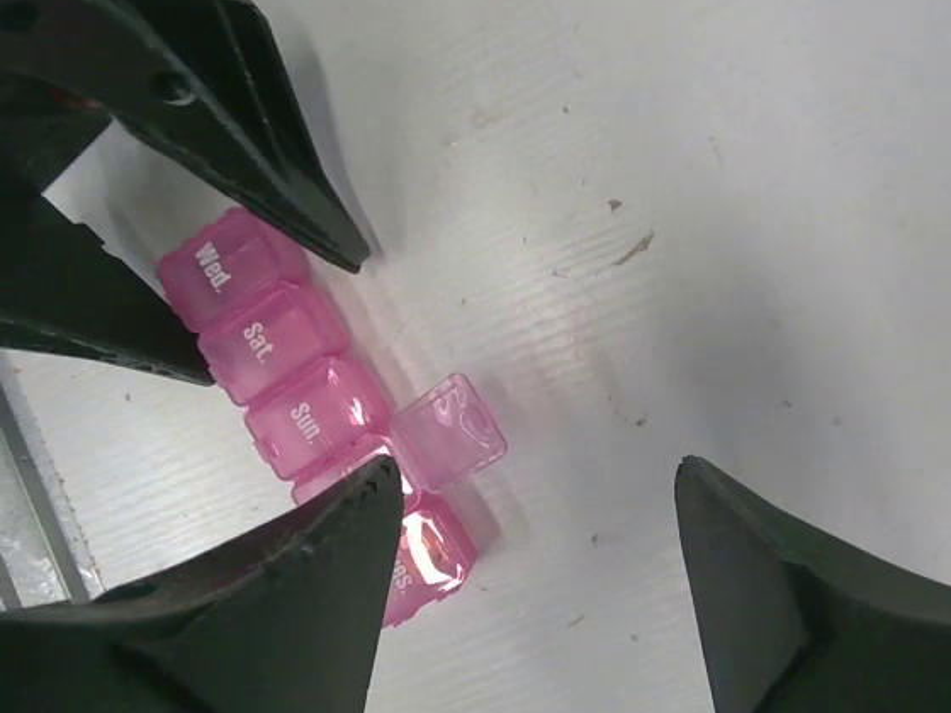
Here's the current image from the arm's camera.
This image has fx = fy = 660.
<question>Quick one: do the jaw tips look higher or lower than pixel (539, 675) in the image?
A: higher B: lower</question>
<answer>A: higher</answer>
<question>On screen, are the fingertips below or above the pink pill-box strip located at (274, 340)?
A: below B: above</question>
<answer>A: below</answer>
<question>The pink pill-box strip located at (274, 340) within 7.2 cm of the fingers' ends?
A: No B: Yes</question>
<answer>A: No</answer>
